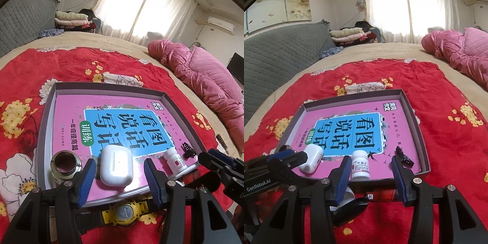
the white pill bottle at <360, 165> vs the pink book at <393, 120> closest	the white pill bottle
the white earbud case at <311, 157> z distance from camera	7 inches
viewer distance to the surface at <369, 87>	14 inches
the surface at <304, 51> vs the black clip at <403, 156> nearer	the black clip at <403, 156>
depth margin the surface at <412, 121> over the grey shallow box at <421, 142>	2 inches
